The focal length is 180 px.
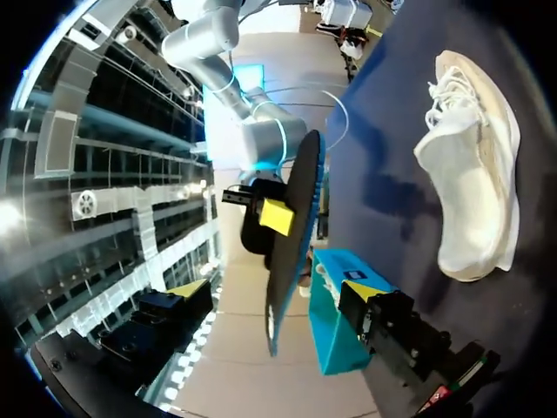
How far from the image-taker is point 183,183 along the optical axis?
6.162 m

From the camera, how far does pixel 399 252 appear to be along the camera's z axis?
1.132 ft

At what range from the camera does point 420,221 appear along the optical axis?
27.4 centimetres

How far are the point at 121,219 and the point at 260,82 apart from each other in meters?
4.742

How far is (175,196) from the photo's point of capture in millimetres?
5522

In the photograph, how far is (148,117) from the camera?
12.910 ft

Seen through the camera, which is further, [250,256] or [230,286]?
[250,256]

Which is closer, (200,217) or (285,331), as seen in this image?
(285,331)

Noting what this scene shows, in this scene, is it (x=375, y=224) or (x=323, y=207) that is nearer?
(x=375, y=224)

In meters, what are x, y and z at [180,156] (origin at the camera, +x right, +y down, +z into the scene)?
(-3.582, -2.133, 5.968)

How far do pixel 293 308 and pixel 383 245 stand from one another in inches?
87.38

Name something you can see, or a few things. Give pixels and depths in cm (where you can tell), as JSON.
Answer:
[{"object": "shoe", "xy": [474, 191]}, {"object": "insole", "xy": [292, 226], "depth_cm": 14.9}]

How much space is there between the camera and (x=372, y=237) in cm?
48.3

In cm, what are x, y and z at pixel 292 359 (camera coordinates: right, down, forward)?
(17.3, 155.8, 151.4)

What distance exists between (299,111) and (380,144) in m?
1.893

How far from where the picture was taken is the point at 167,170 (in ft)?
17.662

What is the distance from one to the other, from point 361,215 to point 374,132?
27.2 centimetres

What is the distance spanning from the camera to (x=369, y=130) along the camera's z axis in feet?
1.530
